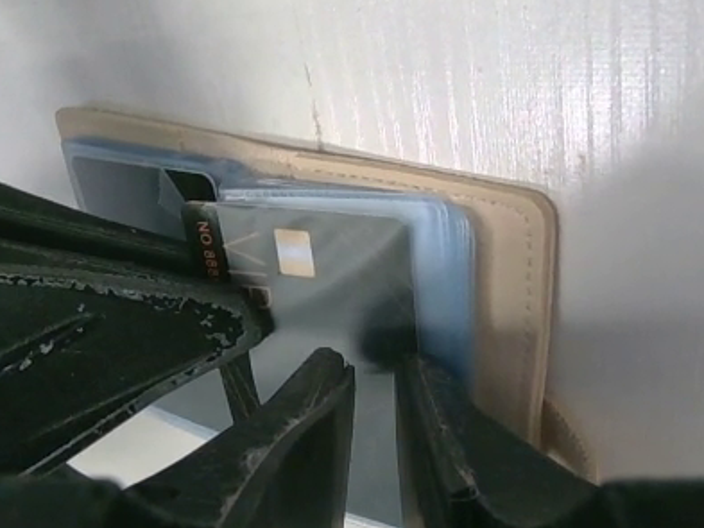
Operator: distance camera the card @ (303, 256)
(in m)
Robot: About 0.154 metres
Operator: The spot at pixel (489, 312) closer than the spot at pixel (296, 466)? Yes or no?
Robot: No
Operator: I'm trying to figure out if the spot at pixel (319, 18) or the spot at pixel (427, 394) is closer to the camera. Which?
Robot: The spot at pixel (427, 394)
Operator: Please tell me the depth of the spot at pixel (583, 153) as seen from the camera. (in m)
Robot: About 0.109 metres
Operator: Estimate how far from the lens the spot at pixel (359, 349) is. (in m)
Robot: About 0.159 metres
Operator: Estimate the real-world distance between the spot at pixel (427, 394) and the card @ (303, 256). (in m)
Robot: About 0.054 metres
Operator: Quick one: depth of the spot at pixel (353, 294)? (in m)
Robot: About 0.151 metres
